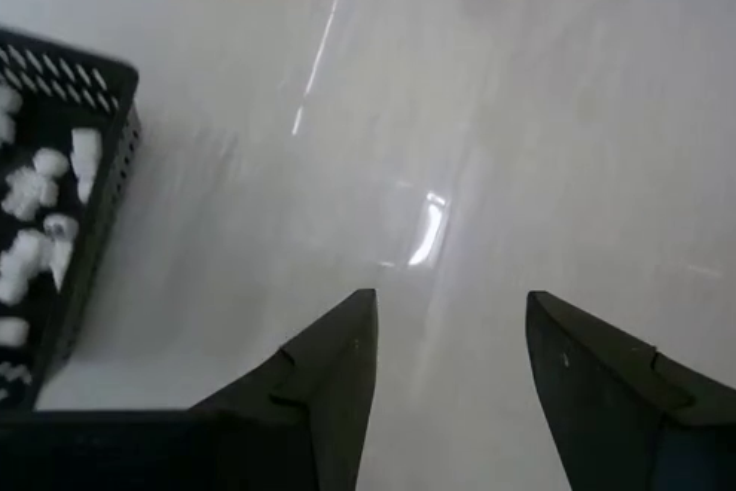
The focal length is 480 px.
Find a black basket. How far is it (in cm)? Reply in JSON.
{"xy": [76, 87], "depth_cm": 22.5}
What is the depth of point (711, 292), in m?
0.308
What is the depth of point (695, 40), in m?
0.321
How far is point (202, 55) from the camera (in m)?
0.264
